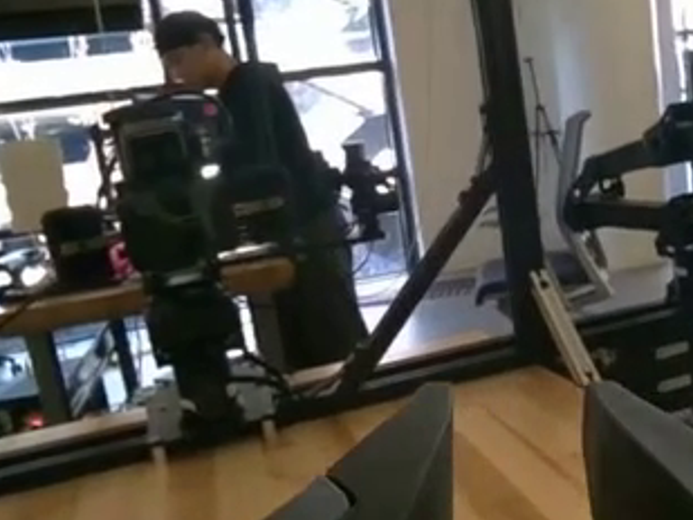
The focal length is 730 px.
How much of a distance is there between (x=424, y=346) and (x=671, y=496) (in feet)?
2.675

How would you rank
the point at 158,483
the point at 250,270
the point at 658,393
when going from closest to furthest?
1. the point at 158,483
2. the point at 658,393
3. the point at 250,270

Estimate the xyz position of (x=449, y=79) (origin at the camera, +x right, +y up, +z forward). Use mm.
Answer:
(628, 1076, 4349)

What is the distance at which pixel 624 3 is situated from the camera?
13.773 ft

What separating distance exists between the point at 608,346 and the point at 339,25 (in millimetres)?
3912

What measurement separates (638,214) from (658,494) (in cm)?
86.4

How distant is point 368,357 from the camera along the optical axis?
2.533 ft

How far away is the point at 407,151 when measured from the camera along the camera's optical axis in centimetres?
439.2

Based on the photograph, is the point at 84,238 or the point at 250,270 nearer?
the point at 84,238

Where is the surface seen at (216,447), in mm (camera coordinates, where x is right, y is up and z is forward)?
(-126, -187, 741)

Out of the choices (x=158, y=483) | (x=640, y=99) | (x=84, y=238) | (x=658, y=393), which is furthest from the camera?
(x=640, y=99)

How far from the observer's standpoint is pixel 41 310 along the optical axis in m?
1.888

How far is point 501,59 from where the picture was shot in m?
0.747

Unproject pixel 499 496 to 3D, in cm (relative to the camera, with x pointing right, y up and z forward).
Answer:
(11.4, -17.7, 52.5)

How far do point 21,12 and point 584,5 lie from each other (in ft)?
10.293

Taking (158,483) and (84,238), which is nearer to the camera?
(84,238)

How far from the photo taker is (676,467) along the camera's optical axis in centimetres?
7.1

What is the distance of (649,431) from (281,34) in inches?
179.29

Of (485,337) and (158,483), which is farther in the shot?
(485,337)

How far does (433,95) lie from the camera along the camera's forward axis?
14.280ft

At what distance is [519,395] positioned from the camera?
0.718 metres

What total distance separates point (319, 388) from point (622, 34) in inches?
161.40

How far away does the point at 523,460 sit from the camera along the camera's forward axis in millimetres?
574
